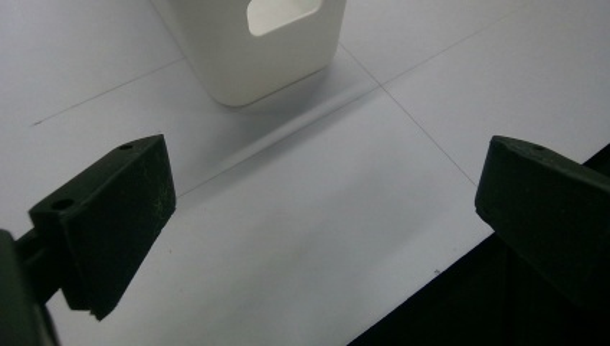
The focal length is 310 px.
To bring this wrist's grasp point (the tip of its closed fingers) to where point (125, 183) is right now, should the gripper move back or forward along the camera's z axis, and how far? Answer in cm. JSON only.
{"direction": "back", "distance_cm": 3.7}

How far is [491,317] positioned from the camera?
145 mm

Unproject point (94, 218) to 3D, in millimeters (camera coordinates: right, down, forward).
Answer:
(-42, 9, 61)

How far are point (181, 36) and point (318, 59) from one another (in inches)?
3.12

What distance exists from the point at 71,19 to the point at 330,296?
0.872 feet

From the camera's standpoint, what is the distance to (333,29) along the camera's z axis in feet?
0.576

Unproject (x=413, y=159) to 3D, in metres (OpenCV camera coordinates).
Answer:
(0.063, -0.008, 0.182)

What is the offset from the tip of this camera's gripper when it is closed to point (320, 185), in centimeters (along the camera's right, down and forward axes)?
(0.4, 1.1, 6.6)

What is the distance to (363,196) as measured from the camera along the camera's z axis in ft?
0.562

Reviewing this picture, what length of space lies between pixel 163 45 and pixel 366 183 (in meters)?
0.171

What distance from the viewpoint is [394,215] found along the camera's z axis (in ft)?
0.547

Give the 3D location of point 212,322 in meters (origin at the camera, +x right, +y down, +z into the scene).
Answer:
(-0.043, 0.069, 0.143)

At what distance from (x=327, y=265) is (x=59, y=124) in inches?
7.15

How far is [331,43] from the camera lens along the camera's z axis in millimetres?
186

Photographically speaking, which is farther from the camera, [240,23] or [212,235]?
[212,235]

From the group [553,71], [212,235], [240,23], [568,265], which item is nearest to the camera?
[568,265]

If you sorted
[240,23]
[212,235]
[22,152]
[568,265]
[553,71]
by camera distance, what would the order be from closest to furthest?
[568,265] → [240,23] → [212,235] → [22,152] → [553,71]

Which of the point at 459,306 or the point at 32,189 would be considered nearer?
the point at 459,306

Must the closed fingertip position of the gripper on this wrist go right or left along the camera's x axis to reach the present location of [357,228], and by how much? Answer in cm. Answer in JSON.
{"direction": "right", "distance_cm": 2.3}

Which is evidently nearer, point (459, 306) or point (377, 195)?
point (459, 306)

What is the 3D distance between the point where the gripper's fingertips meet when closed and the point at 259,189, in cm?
7.3

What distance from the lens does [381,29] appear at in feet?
0.743

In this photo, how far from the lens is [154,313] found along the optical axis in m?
0.145

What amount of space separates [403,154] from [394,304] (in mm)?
82

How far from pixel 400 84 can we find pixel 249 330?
17.0cm

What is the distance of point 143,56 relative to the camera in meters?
0.214

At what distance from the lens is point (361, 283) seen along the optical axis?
15.2 centimetres
